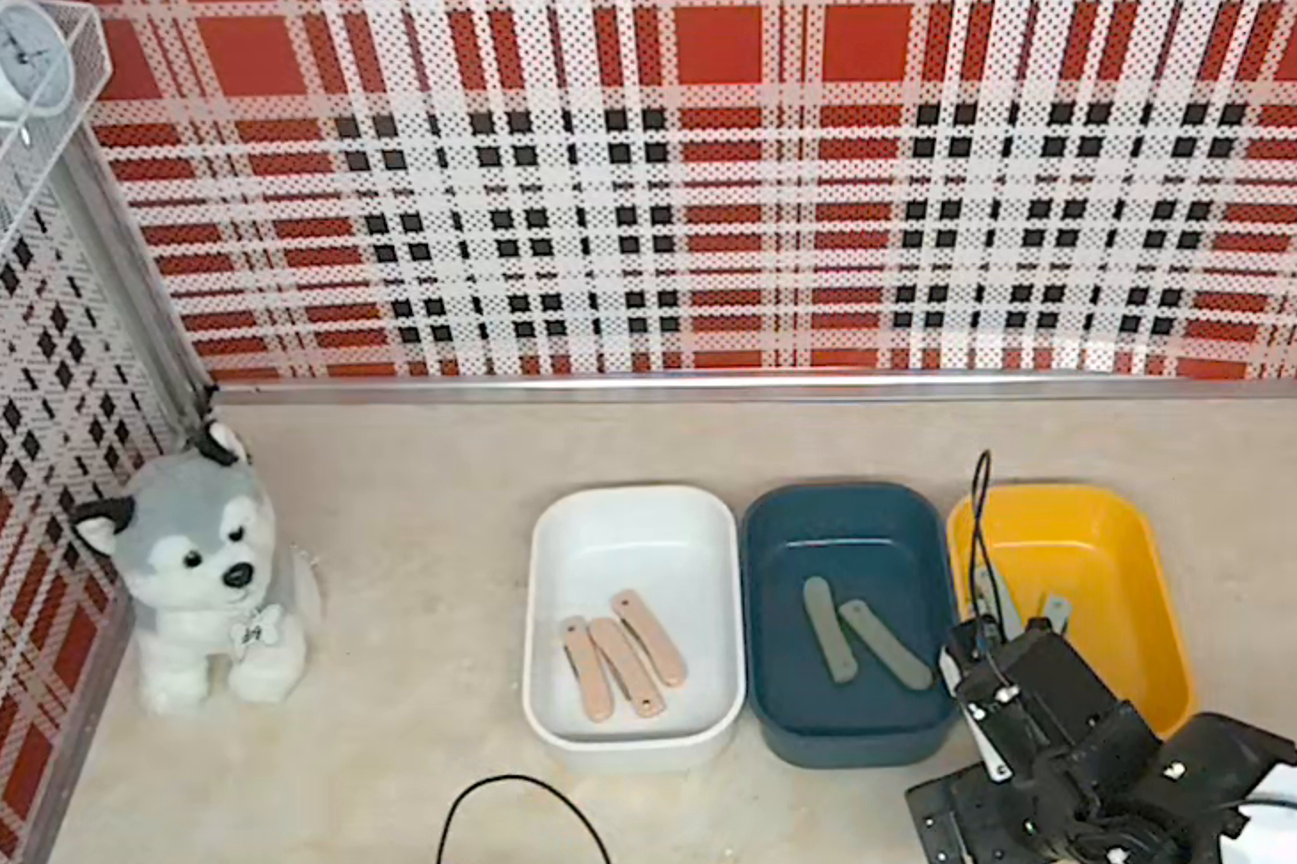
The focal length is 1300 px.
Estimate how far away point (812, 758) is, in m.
0.984
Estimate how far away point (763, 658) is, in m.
1.036
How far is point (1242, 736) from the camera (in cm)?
60.6
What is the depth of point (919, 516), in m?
1.069
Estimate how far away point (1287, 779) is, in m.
0.580
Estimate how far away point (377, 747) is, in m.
1.008
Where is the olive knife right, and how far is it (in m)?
(912, 671), 1.032 m
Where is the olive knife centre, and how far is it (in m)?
(819, 598), 1.076 m
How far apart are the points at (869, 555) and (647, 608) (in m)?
0.191
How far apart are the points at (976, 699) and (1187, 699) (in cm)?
34.2
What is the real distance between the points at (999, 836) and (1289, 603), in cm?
46.7
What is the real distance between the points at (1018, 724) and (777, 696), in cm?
37.5
